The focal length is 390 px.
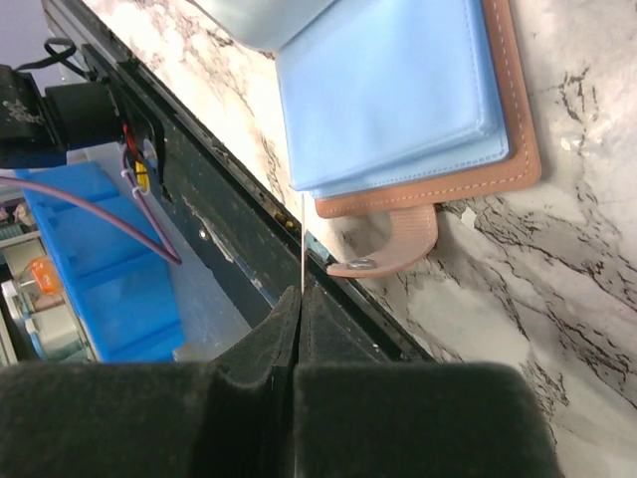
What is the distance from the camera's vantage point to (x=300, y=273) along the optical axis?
0.841ft

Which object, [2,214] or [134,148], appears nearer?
[134,148]

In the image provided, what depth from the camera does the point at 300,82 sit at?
163 millimetres

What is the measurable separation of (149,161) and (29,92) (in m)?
0.12

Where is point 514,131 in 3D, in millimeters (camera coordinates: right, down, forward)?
(56, -32, 112)

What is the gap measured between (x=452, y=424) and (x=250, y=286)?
295mm

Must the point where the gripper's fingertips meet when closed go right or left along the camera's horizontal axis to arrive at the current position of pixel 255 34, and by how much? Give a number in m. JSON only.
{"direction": "left", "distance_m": 0.020}

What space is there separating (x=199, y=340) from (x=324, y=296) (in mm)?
348

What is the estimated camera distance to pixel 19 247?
7.623 feet

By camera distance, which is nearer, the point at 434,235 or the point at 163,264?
the point at 434,235

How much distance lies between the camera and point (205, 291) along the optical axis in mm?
423

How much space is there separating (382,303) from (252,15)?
0.456 feet

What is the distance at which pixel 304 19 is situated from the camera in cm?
14.7

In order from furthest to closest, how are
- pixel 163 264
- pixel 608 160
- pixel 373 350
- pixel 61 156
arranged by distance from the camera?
pixel 163 264, pixel 61 156, pixel 373 350, pixel 608 160

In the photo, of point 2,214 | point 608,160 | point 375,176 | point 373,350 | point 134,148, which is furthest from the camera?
point 2,214

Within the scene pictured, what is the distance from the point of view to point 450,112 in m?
0.12

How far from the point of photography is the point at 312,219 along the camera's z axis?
0.22 meters

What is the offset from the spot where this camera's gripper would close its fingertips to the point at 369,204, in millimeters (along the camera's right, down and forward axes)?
(26, -34, 9)

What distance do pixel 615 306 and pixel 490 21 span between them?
8.9 cm

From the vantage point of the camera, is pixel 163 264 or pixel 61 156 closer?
pixel 61 156

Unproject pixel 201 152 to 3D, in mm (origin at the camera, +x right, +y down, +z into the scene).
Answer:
(-97, -71, 315)

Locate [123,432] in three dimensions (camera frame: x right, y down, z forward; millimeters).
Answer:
(-15, 15, 30)

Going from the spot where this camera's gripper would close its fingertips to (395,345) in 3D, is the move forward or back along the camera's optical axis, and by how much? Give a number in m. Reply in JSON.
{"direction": "forward", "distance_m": 0.064}

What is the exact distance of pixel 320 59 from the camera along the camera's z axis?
150 millimetres

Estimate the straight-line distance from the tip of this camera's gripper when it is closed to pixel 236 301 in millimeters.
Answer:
222

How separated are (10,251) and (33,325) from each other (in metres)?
0.65

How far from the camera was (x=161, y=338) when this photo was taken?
1.851ft
